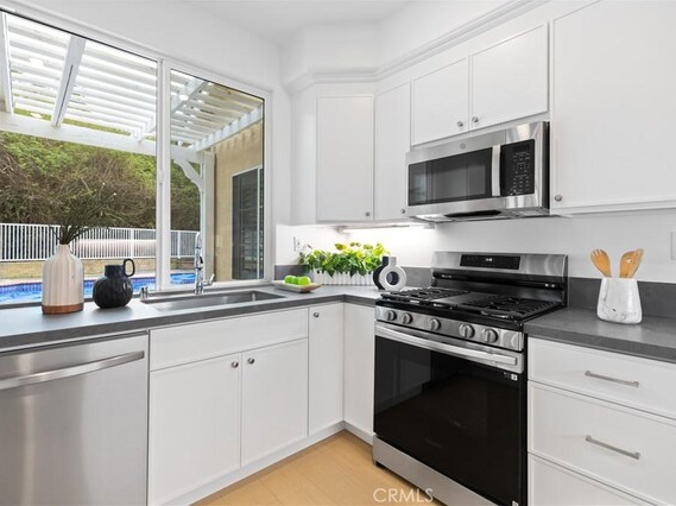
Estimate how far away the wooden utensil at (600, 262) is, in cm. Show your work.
Opposite edges: (596, 248), (606, 277)
True span parallel to the image plane ≈ 13.4 cm
Span in the image = √((606 - 596)² + (277 - 248)²) = 31 px
Focal length ≈ 350 px
Distance from the camera = focal length · true span / span in the image = 350 · 13.4 / 31 = 151.3 cm
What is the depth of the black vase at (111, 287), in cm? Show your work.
Opposite edges: (113, 263), (113, 308)
True span parallel to the image plane ≈ 22.4 cm
Span in the image = 308 - 263 = 45 px
Distance from the camera = focal length · true span / span in the image = 350 · 22.4 / 45 = 174.2 cm
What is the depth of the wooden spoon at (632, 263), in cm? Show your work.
Opposite edges: (636, 249), (628, 278)
True span parallel to the image plane ≈ 12.7 cm
Span in the image = √((636 - 628)² + (278 - 249)²) = 30 px
Distance from the camera = focal length · true span / span in the image = 350 · 12.7 / 30 = 148.2 cm
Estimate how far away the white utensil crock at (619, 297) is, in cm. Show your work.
Opposite edges: (618, 277), (619, 323)
True span parallel to the image plane ≈ 18.8 cm
Span in the image = √((619 - 618)² + (323 - 277)²) = 46 px
Distance from the camera = focal length · true span / span in the image = 350 · 18.8 / 46 = 143.0 cm
